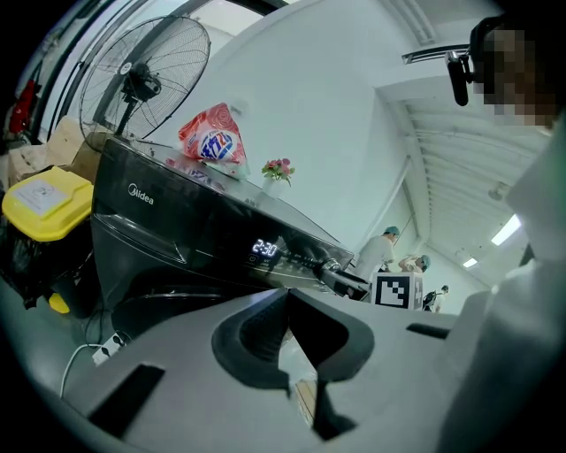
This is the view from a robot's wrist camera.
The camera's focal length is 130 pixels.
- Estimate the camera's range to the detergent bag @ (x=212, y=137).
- About 11.9 inches
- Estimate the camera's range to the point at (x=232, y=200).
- About 6.7 inches
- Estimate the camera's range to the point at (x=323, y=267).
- About 11.6 inches
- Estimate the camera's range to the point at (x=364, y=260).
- About 64.2 inches
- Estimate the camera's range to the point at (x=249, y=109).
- About 26.9 inches
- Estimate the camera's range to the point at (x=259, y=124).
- About 29.4 inches
